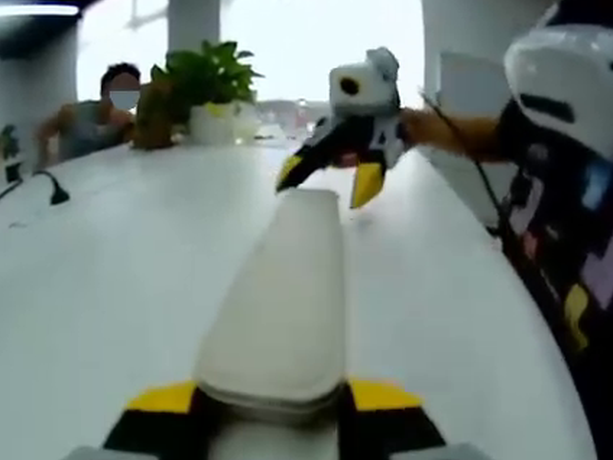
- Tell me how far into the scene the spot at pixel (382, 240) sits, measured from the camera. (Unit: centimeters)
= 26.7
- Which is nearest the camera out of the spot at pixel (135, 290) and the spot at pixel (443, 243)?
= spot at pixel (135, 290)
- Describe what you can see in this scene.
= A long white table stretches away towards bright windows, and a pale, smooth, flat object is held between black and yellow gripper fingers in the foreground. Another gripper with similar fingers is near the object's far end, with a person's arm behind it and someone in dark patterned clothing on the right. In the background there is a leafy green plant in a white pot, with another person to its left.
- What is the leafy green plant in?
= A white pot
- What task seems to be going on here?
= A pale, flat object seems to be being handled or passed between two grippers.
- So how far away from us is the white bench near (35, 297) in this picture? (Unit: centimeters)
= 15.4
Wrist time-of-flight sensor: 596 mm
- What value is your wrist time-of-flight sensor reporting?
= My wrist time-of-flight sensor is reporting 596 mm.
